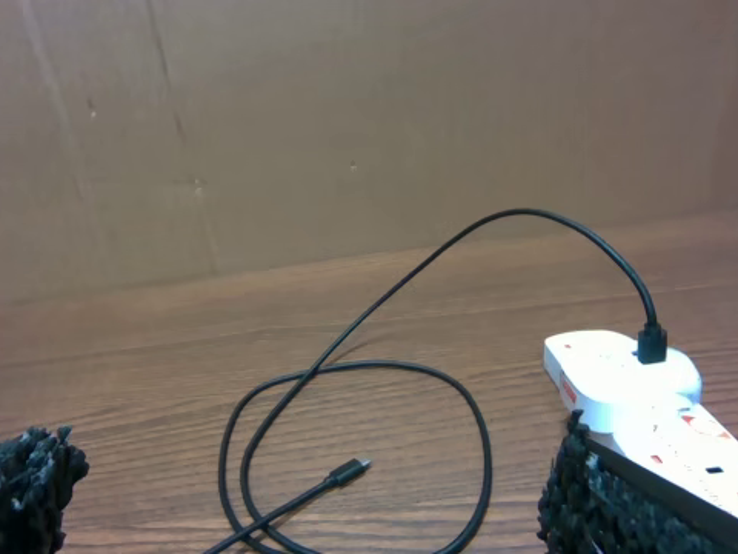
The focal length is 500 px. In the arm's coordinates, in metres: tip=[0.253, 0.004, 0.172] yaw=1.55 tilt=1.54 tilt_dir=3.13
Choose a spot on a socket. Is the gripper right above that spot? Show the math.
Socket: at (657, 407)
Going straight down, the gripper lands: below the image
Offset right in the image ≈ 0.172 m
Offset up in the image ≈ 0.150 m
Image right, in the arm's axes = (cos(yaw), sin(yaw)) = (cos(1.55), sin(1.55)) = (0.021, 1.000)
Image up, in the arm's axes = (-sin(yaw), cos(yaw)) = (-1.000, 0.021)
Move = offset right × image right + offset up × image up = 0.172 × (0.021, 1.000) + 0.150 × (-1.000, 0.021) = (-0.146, 0.175) m
New position = tip + move = (0.253, 0.004) + (-0.146, 0.175) = (0.107, 0.179) m
Length of the move = √((-0.146)² + 0.175²) = 0.228 m
Lined up (within 0.02 m)? 0.228 ≥ 0.02, so no
